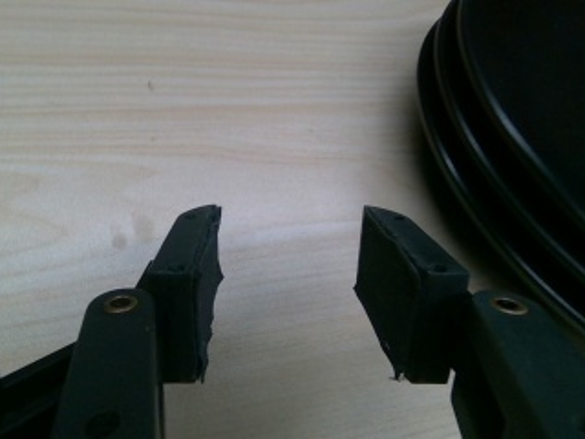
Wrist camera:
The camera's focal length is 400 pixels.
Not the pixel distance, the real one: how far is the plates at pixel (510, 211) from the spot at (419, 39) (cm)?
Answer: Around 13.0cm, point to point.
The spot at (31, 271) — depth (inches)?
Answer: Roughly 4.6in.
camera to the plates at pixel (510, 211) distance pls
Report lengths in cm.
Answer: That's 14.1cm.
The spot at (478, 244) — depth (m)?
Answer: I'd estimate 0.162m.
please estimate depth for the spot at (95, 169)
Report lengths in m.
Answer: It's roughly 0.139m from the lens.
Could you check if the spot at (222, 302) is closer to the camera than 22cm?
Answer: yes
